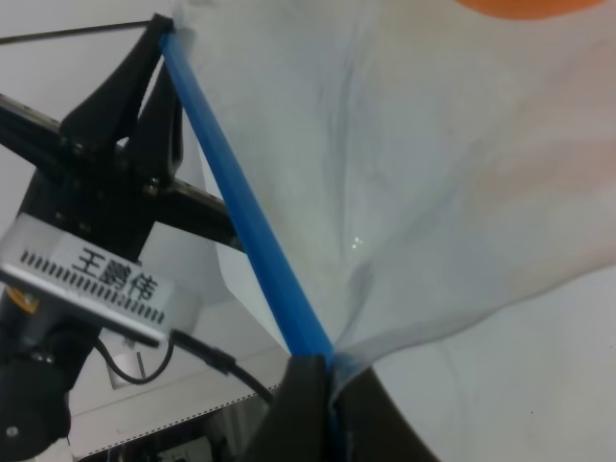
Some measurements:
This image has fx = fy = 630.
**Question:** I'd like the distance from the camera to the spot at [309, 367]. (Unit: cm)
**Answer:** 10.8 centimeters.

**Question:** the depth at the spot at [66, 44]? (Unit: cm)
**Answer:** 73.5 centimeters.

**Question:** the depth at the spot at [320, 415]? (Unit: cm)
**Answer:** 9.3 centimeters.

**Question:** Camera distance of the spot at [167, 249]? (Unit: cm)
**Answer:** 95.7 centimeters.

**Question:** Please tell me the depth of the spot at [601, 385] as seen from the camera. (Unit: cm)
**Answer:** 22.0 centimeters.

